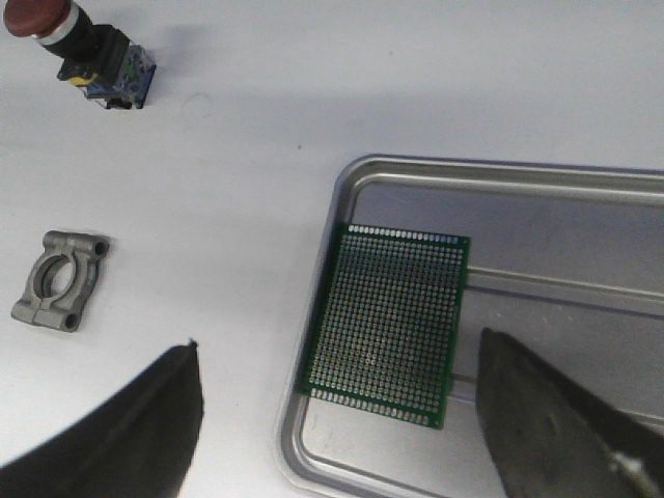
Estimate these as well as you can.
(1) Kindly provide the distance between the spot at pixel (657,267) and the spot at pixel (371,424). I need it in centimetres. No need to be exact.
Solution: 13 cm
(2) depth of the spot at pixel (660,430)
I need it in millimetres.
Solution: 180 mm
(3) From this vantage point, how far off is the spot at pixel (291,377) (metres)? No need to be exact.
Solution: 0.22 m
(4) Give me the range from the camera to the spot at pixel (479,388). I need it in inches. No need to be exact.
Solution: 5 in
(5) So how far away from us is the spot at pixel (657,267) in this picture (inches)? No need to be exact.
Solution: 8 in
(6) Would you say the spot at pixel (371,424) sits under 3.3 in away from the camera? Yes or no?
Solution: No
